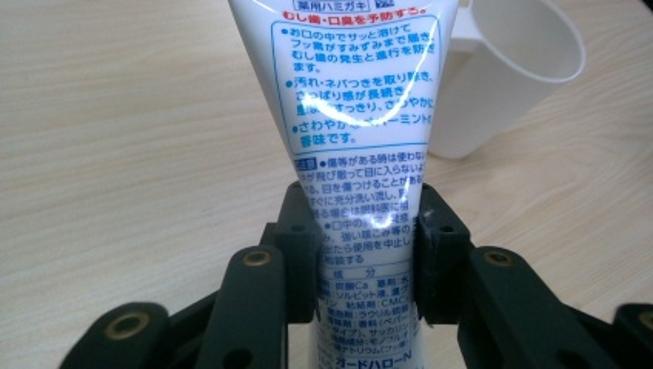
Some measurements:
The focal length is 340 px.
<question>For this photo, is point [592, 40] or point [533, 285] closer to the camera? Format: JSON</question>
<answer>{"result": "point [533, 285]"}</answer>
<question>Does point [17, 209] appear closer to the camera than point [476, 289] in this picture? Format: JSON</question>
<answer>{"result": false}</answer>
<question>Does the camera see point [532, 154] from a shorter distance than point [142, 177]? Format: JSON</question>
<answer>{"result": false}</answer>
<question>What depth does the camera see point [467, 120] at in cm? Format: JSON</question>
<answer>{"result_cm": 21.2}</answer>
